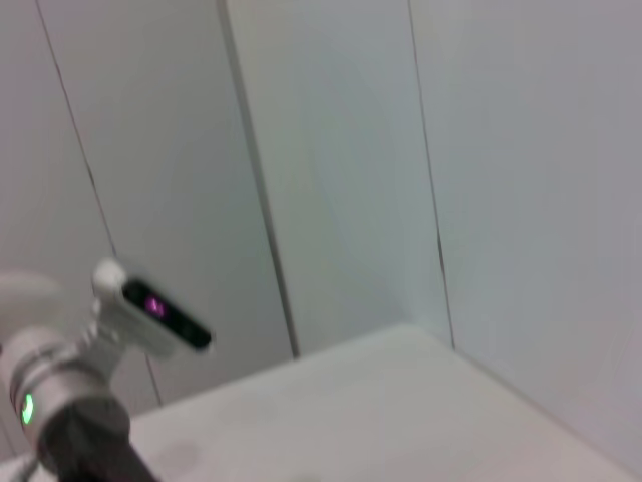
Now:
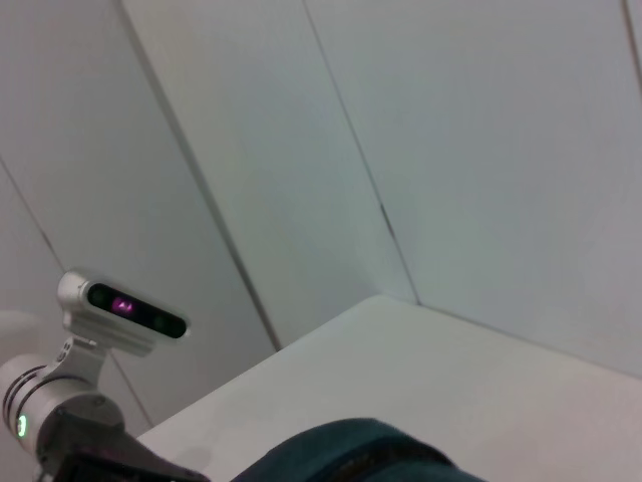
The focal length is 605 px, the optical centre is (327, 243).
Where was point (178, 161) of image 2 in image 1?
[233, 136]
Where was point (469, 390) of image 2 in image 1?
[486, 465]
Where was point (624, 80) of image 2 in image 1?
out of view
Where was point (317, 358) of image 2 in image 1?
[332, 382]
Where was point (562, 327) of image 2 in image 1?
[600, 430]
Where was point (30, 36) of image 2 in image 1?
out of view
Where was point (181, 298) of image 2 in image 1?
[204, 271]
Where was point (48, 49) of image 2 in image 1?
out of view
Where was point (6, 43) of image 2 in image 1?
out of view
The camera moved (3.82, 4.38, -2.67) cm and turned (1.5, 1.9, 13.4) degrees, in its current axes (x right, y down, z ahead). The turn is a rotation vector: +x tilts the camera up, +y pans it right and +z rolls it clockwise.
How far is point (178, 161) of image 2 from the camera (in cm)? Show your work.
Same point in image 1: (233, 136)
Lens distortion: small
With the camera's turn undone = (233, 136) rotated by (-1.5, -1.9, -13.4) degrees = (192, 179)
Parallax in y = 179 - 161 = 18 px
Pixels from centre = 179 - 243 = -64 px
Depth = (focal length × move down - pixels from centre × move ahead) / parallax = (605 × 4.38 - (-64) × (-2.67)) / 18 = (2649.9 - 170.88) / 18 = 2479.02 / 18 = 137.7 cm
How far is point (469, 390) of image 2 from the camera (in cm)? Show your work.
Same point in image 1: (486, 465)
Lens distortion: small
With the camera's turn undone = (486, 465) rotated by (-1.5, -1.9, -13.4) degrees = (515, 440)
Parallax in y = 440 - 390 = 50 px
Pixels from centre = 440 - 243 = 197 px
Depth = (focal length × move down - pixels from centre × move ahead) / parallax = (605 × 4.38 - 197 × (-2.67)) / 50 = (2649.9 - (-525.99)) / 50 = 3175.89 / 50 = 63.5 cm
